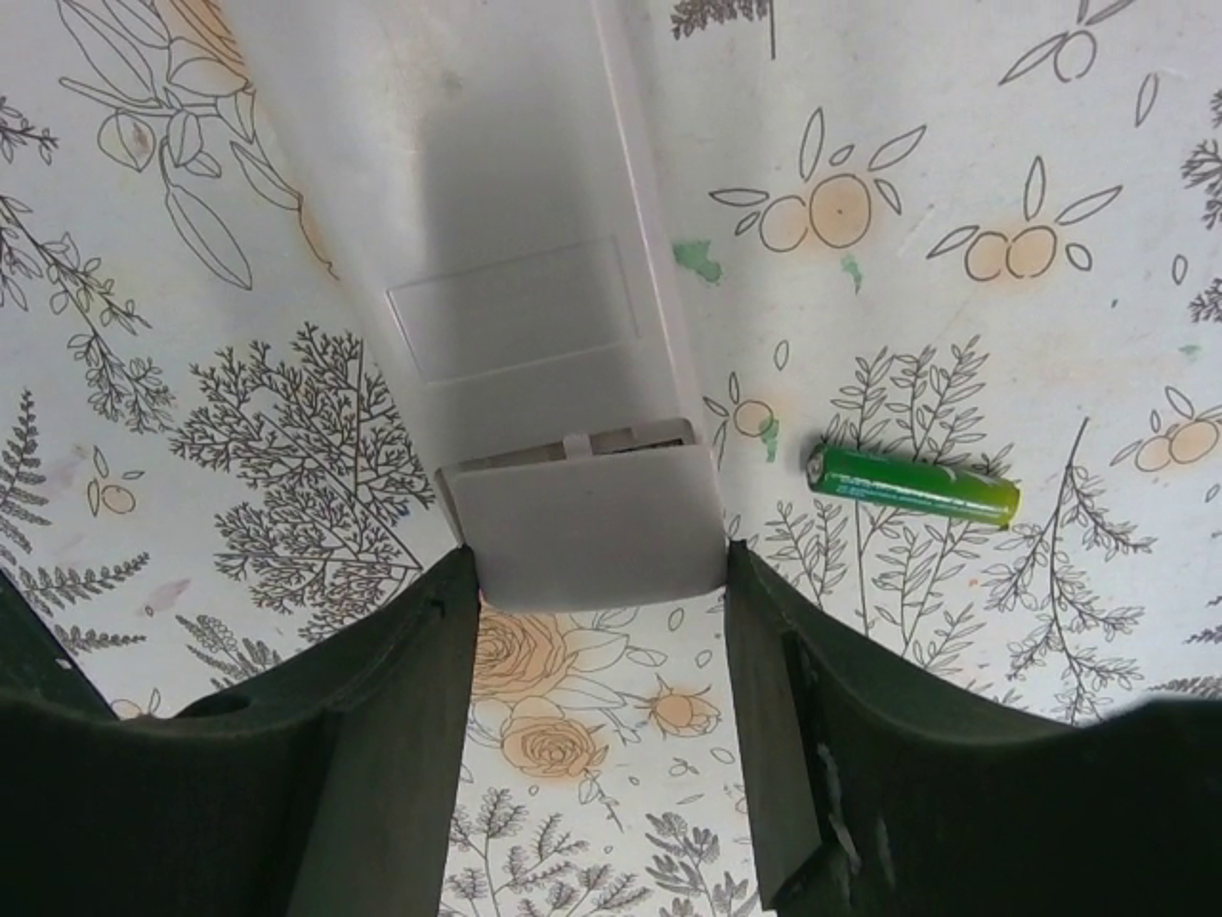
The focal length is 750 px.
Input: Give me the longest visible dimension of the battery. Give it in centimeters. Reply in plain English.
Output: Around 4.4 cm, longest side.
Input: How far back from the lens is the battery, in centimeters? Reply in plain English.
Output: That's 15.1 cm.
